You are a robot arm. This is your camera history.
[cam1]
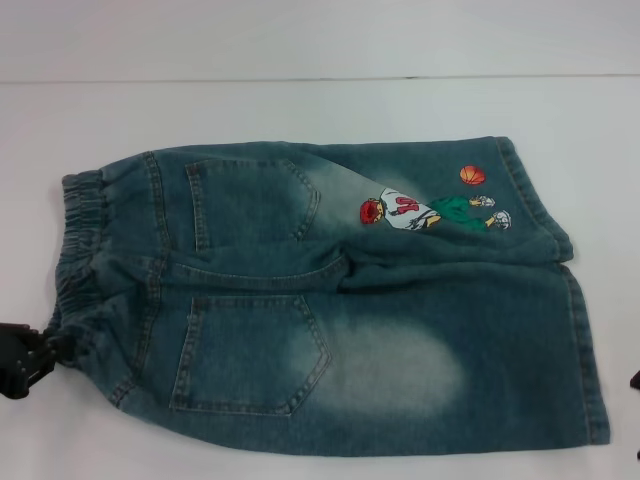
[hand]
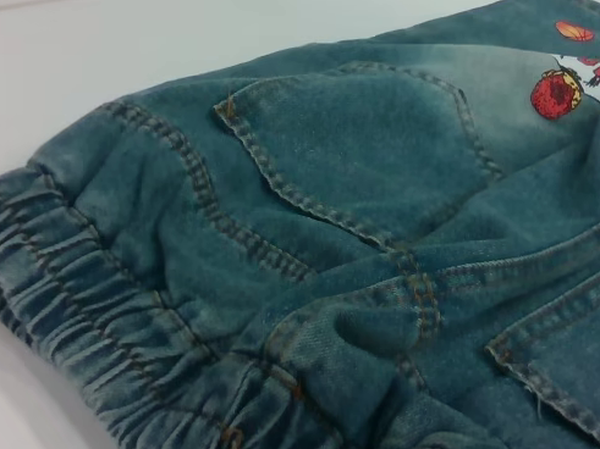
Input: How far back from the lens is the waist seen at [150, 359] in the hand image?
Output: approx. 22.7 cm
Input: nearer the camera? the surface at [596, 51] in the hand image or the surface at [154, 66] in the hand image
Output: the surface at [154, 66] in the hand image
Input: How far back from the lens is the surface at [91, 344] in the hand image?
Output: approx. 22.8 cm
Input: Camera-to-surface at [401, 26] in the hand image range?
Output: approx. 49.7 cm
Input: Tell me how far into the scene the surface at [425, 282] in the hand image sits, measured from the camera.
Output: approx. 25.1 cm
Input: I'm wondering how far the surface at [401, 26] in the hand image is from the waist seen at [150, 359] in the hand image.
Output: approx. 34.0 cm
